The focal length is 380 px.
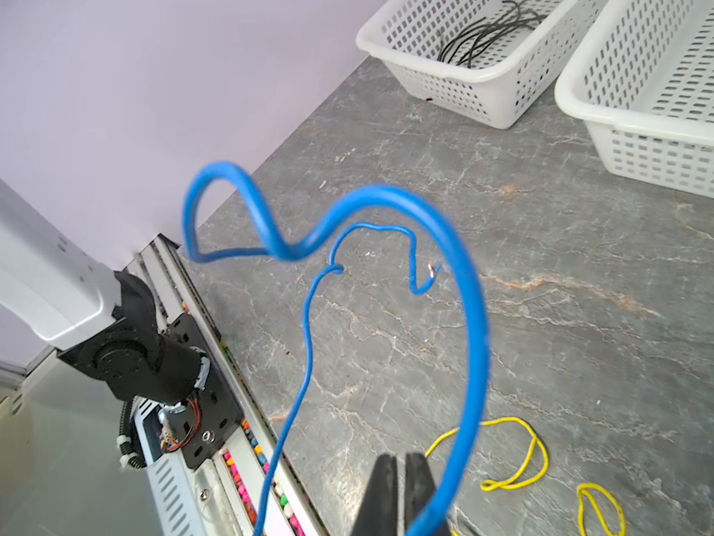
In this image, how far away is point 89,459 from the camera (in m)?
0.508

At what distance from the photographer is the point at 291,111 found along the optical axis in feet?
2.405

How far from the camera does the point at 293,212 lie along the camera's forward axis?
1.859 feet

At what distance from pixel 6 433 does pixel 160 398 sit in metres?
0.354

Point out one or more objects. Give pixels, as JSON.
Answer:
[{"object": "blue cable", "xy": [477, 315]}]

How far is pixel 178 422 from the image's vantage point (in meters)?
0.456

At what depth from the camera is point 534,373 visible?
0.983ft

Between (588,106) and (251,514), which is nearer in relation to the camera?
(588,106)

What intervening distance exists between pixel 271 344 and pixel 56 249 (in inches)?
8.45

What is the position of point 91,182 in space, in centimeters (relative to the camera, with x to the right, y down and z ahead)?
(-39.5, -12.1, 61.8)

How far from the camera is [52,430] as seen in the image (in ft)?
1.877

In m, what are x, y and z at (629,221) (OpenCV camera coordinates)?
(0.249, -0.040, 0.318)

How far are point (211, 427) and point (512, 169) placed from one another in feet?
1.391

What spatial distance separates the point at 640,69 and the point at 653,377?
0.934 feet

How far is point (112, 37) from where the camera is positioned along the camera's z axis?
0.551 m

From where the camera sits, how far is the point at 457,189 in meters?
0.435

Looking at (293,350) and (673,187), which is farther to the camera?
(293,350)

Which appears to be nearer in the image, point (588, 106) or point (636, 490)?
point (636, 490)
